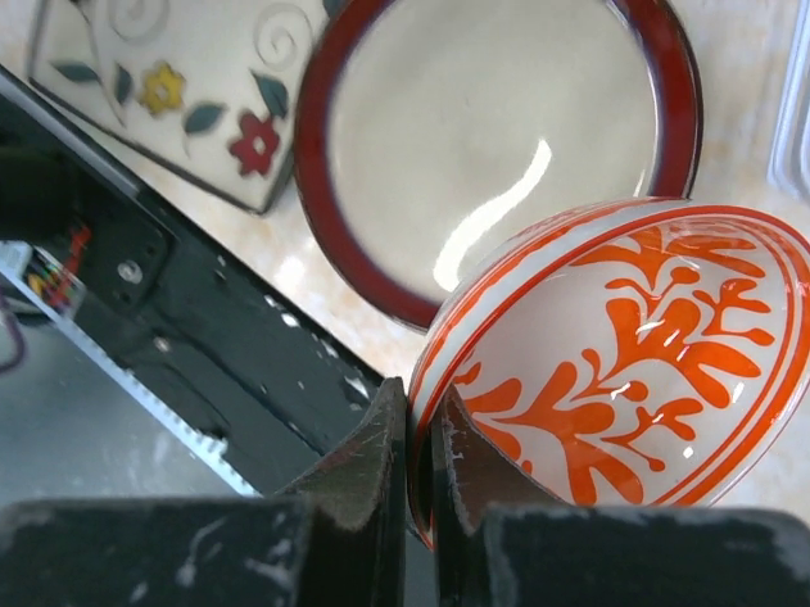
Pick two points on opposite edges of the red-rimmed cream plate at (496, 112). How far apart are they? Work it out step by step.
Physical size ≈ 20.0 cm
Edges: (297, 164), (695, 164)
Size in pixels = 695 - 297 = 398 px
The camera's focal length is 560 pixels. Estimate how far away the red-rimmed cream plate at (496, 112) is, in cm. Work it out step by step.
Depth = focal length · physical size / size in pixels = 560 · 20.0 / 398 = 28.1 cm
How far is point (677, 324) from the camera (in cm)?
16.2
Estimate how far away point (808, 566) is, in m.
0.03
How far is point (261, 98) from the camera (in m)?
0.34
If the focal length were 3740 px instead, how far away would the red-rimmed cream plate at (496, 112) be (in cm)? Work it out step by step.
Depth = focal length · physical size / size in pixels = 3740 · 20.0 / 398 = 187.9 cm
